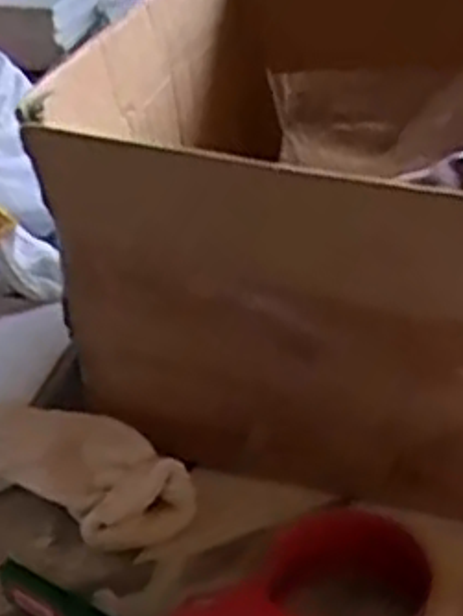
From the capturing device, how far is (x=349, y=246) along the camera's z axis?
47.1 cm

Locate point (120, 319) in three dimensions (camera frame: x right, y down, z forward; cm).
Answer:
(-5.9, 0.7, 56.7)

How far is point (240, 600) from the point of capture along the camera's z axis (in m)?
0.457

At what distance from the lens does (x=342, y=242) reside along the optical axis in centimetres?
47.3

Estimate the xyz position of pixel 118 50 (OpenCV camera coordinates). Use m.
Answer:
(-0.065, -0.148, 0.627)

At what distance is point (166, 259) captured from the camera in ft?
1.731

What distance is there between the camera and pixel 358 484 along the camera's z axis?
22.24 inches

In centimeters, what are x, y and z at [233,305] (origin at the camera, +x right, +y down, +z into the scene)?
(0.1, -0.1, 52.5)

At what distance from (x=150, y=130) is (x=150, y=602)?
0.299m

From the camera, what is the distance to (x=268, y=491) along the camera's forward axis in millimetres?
589

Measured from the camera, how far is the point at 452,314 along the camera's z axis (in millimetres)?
470

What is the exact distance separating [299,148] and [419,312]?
26.7 centimetres

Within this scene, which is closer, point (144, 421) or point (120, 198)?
point (120, 198)

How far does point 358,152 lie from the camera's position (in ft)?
2.445

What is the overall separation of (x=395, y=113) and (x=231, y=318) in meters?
0.312

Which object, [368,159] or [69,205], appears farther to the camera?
[368,159]

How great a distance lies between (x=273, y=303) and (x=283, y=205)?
0.058 meters

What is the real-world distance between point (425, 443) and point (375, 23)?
44.0 centimetres

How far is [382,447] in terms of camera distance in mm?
539

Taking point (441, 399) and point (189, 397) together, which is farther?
point (189, 397)

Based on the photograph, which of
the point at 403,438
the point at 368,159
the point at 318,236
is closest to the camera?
the point at 318,236

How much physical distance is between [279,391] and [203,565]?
0.098m

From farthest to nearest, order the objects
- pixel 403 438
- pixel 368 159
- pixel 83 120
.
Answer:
1. pixel 368 159
2. pixel 83 120
3. pixel 403 438
